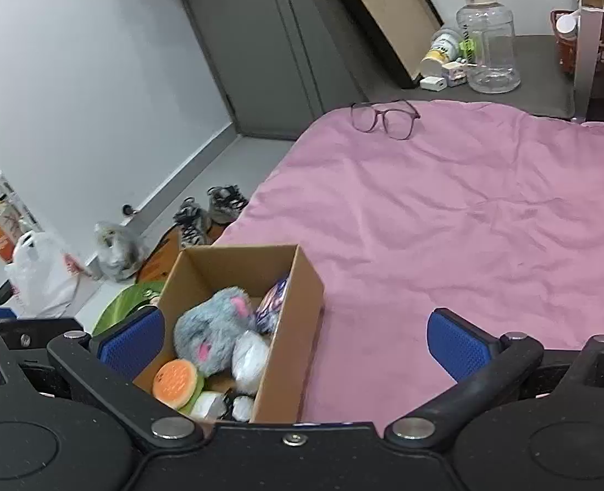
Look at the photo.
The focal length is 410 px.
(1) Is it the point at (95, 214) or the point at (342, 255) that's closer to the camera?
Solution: It looks like the point at (342, 255) is nearer.
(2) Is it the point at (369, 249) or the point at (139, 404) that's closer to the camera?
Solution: It looks like the point at (139, 404) is nearer.
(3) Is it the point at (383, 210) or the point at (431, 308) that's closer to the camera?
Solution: It looks like the point at (431, 308) is nearer.
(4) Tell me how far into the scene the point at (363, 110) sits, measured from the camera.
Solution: Looks like 727 millimeters.
